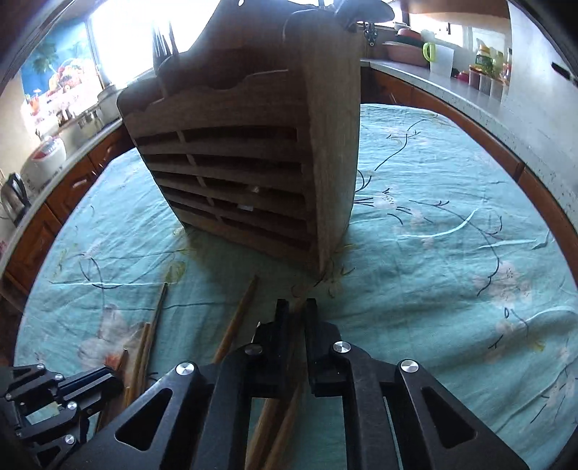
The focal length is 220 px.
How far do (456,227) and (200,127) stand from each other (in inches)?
7.54

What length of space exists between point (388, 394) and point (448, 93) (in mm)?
553

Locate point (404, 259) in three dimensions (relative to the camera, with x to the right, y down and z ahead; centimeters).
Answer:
(7.6, 0.8, 13.8)

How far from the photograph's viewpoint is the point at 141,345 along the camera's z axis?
12.0 cm

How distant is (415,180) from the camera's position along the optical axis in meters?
0.19

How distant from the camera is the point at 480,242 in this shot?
0.14 meters

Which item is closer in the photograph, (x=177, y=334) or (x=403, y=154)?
(x=177, y=334)

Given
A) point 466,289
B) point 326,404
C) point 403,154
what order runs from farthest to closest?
point 403,154 > point 466,289 > point 326,404

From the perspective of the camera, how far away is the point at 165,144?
0.349 feet

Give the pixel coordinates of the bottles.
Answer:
(486,60)

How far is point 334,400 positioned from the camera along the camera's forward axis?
9.3cm

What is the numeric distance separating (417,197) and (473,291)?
97mm

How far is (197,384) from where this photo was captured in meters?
0.06

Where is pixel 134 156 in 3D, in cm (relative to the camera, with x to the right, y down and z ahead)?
(-35.7, -20.7, 37.4)

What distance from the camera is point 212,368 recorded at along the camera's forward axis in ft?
0.23

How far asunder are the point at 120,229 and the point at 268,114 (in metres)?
0.24

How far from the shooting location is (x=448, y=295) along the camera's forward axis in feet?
0.38

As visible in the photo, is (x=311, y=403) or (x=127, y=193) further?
(x=127, y=193)
